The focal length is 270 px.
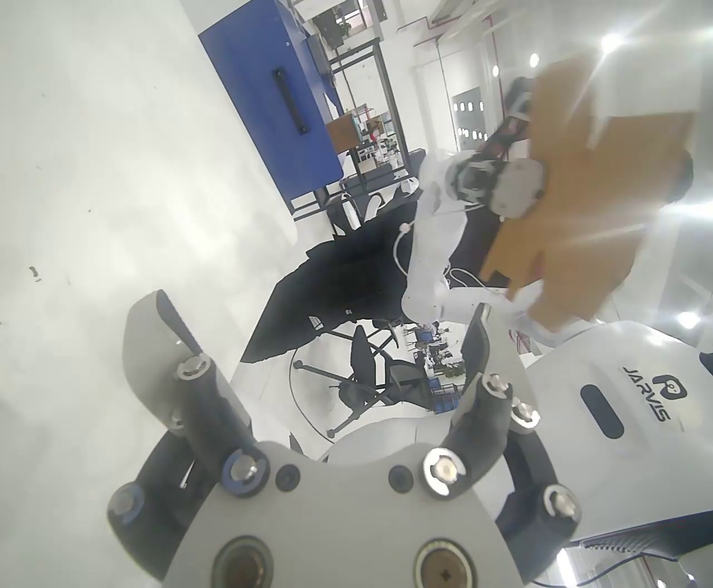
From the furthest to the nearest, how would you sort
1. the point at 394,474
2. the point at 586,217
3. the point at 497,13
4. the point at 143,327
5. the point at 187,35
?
1. the point at 497,13
2. the point at 187,35
3. the point at 586,217
4. the point at 143,327
5. the point at 394,474

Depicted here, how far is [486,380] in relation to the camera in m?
0.080

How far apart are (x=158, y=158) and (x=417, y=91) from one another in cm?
748.2

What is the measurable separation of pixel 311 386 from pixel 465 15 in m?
8.075

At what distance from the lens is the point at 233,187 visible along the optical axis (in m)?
0.466

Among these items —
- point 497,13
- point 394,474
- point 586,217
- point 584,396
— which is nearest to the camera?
point 394,474

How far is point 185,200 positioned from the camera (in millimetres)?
346

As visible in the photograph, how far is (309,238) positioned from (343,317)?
7.212 feet

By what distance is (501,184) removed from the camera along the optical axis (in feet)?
0.940

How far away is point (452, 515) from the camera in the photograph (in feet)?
0.163

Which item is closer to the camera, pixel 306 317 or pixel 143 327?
pixel 143 327

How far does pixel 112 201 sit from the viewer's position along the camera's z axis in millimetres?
250

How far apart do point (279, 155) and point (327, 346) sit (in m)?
1.918

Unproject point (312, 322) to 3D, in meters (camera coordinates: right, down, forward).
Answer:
(-0.118, 0.100, 0.954)

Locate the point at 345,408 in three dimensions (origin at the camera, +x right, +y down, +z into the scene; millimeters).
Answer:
(-3, 989, 2308)

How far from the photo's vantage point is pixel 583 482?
0.283 metres

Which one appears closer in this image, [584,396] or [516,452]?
[516,452]

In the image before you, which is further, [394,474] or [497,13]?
[497,13]

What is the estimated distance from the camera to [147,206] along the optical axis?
0.288 m

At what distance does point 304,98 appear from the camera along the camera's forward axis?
0.599 meters

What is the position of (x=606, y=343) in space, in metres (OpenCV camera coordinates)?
(0.365, 0.069, 0.352)

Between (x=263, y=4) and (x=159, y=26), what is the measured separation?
24.9 cm

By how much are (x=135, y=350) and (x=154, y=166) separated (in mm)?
338
